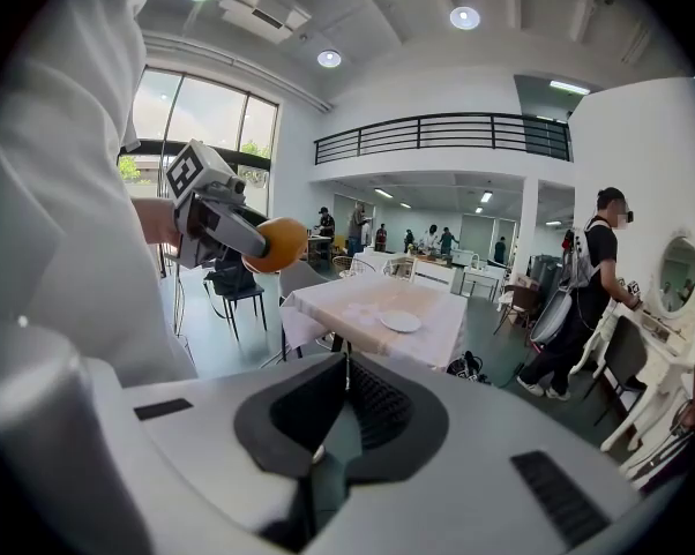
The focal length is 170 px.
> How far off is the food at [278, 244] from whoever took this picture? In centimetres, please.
It's about 18.9 cm away.
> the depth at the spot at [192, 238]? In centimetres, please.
It's roughly 17.9 cm from the lens.
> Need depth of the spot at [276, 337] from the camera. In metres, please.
About 1.606 m from the camera.
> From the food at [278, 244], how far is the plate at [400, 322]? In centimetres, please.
Close to 53.6 cm.
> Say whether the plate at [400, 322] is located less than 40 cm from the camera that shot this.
no
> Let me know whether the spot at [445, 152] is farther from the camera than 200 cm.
yes
